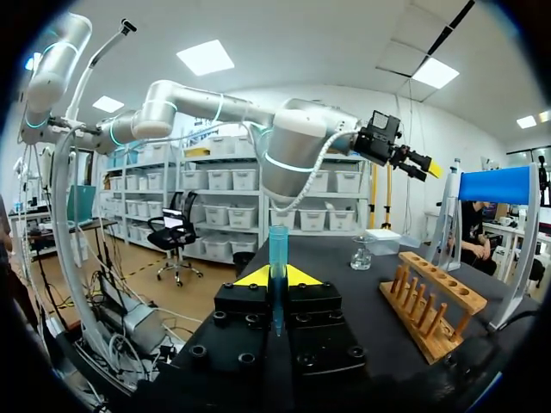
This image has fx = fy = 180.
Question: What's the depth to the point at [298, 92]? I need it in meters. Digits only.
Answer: 2.378

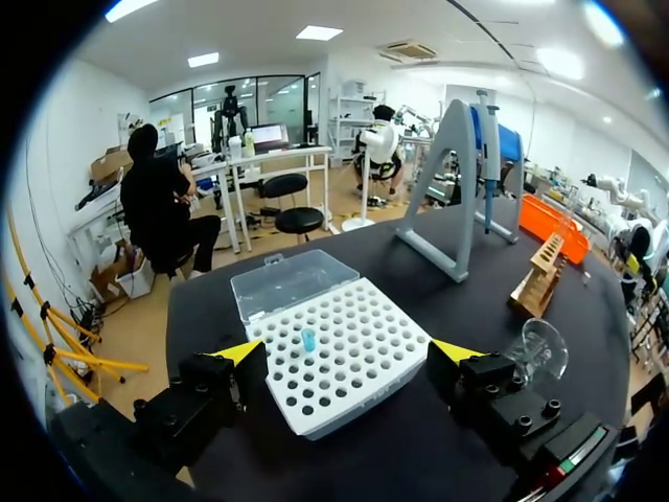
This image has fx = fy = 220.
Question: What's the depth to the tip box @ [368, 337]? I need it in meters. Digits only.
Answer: 0.172

